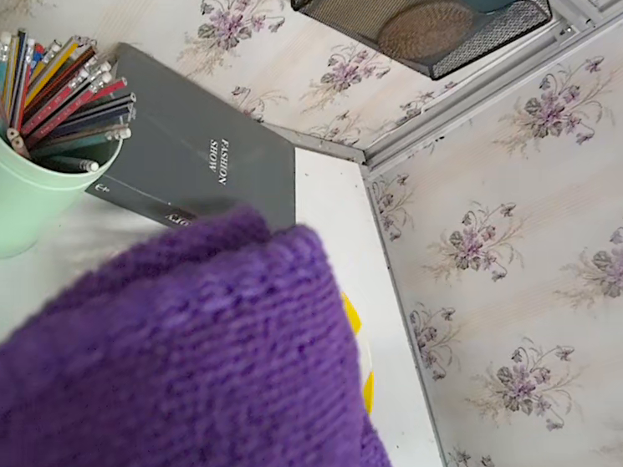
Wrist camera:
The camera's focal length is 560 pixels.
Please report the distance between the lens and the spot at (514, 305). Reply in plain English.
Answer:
The depth of the spot at (514, 305) is 89.7 centimeters.
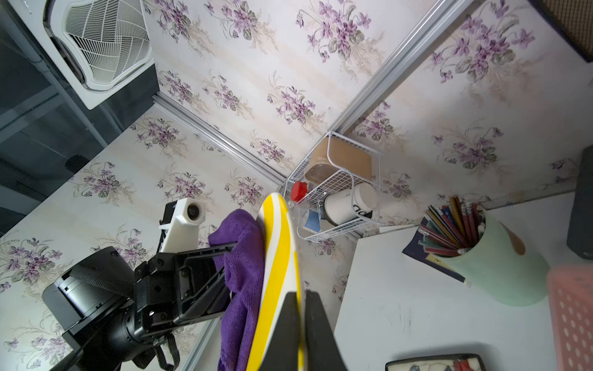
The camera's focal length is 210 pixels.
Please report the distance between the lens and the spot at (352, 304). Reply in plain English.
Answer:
The depth of the spot at (352, 304) is 70.9 centimeters.
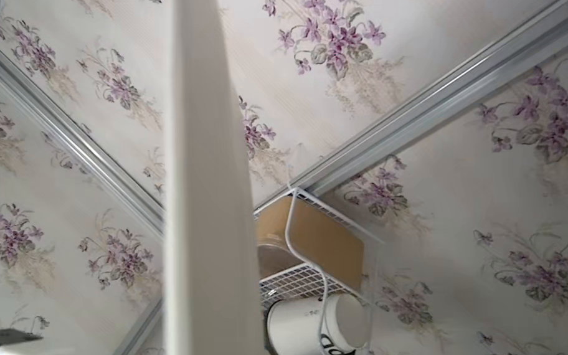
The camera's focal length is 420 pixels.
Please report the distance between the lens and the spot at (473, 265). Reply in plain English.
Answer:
The depth of the spot at (473, 265) is 59.3 centimeters.
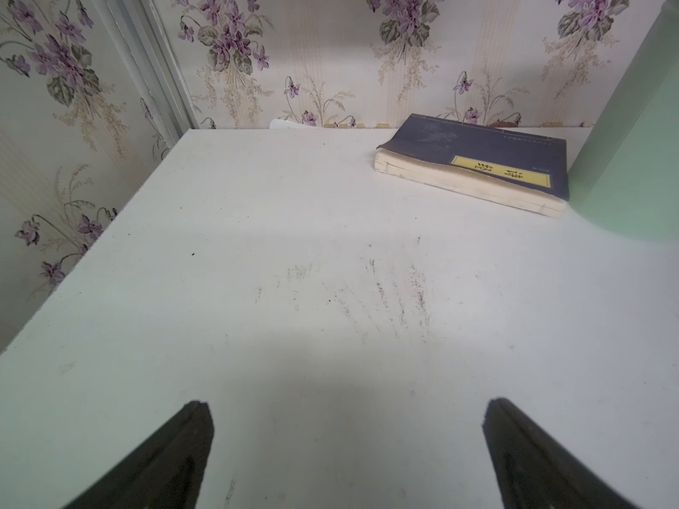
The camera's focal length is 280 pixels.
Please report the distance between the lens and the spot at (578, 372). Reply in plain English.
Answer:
The depth of the spot at (578, 372) is 17.1 centimeters.
